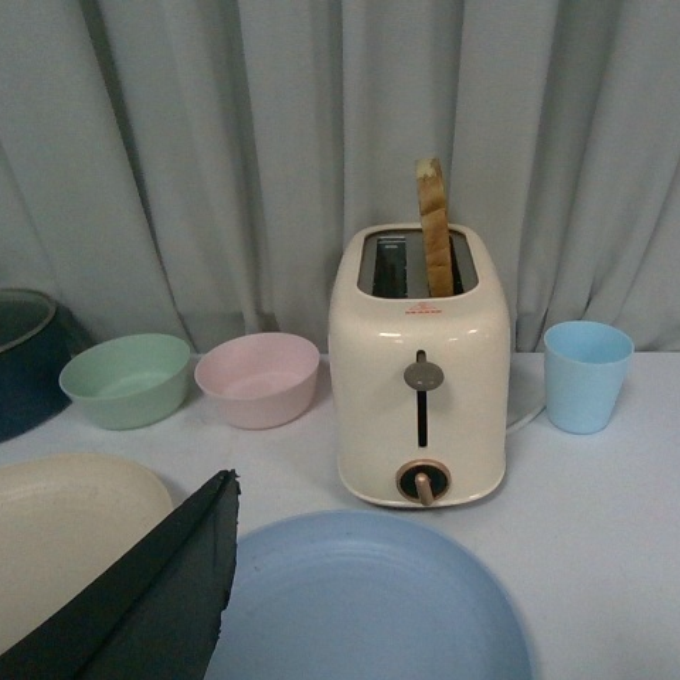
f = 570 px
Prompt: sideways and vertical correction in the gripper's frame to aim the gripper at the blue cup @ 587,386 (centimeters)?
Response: right: 14.7 cm / down: 19.5 cm

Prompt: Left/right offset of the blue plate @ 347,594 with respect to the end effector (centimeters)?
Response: left: 4.3 cm

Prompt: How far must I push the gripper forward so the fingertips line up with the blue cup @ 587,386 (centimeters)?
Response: 31.6 cm

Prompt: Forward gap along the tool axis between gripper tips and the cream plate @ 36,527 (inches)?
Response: 8.5 in

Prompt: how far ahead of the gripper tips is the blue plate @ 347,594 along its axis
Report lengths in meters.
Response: 0.159 m

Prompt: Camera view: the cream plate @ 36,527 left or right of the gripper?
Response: left

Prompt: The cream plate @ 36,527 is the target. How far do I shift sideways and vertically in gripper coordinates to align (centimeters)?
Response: left: 28.1 cm / down: 25.6 cm

